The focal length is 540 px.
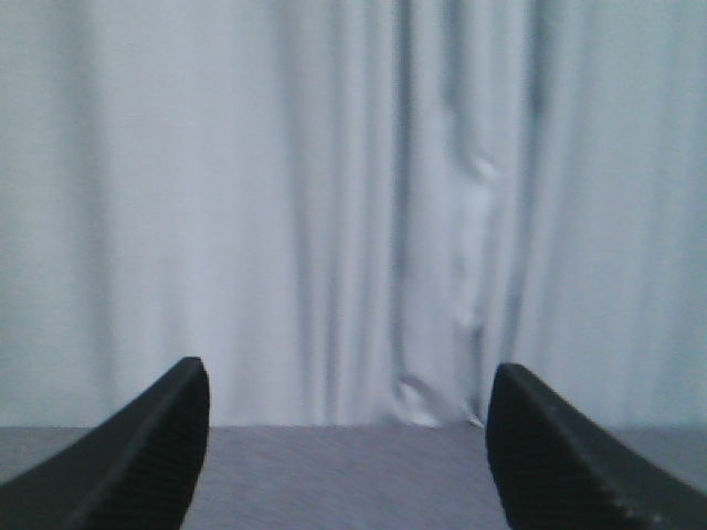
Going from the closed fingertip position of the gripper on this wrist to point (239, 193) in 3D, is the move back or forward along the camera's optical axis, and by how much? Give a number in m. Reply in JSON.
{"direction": "forward", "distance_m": 0.420}

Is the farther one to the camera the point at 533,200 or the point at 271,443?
the point at 533,200

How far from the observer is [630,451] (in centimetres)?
8.3

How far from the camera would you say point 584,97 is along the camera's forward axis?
62.6cm

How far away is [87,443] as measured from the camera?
3.15 inches

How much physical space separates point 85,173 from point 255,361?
251mm

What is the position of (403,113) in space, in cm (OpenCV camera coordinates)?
(5.1, -13.2, 55.5)

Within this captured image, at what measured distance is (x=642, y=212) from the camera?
2.267 ft

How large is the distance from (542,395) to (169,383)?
0.221ft

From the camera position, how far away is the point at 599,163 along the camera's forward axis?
66.3 cm

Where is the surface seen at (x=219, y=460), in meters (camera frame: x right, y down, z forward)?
(-0.131, 0.212, 0.532)

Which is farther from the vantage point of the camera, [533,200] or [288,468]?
[533,200]

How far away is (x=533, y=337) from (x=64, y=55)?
569 millimetres

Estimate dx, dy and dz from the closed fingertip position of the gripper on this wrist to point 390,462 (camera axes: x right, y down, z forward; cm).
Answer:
(3.8, 19.6, 45.5)

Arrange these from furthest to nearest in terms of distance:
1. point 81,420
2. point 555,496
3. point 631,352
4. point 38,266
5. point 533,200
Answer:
point 631,352 → point 533,200 → point 81,420 → point 38,266 → point 555,496

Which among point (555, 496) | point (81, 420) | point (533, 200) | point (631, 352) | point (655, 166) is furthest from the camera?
point (631, 352)

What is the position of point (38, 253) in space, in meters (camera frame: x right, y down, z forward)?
(-0.289, 0.010, 0.502)

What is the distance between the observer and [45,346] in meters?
0.53

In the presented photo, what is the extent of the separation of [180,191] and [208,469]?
26.7 centimetres

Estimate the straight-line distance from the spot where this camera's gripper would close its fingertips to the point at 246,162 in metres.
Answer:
0.44

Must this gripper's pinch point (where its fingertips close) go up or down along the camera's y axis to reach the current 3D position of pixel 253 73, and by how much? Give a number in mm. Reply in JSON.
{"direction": "up", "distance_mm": 192}

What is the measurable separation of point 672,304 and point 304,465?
0.50m

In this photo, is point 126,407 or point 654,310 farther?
point 654,310

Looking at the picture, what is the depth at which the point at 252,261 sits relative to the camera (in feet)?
1.82

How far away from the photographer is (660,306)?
0.70 meters

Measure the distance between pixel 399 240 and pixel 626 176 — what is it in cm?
30.8

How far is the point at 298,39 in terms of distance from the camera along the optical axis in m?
0.53
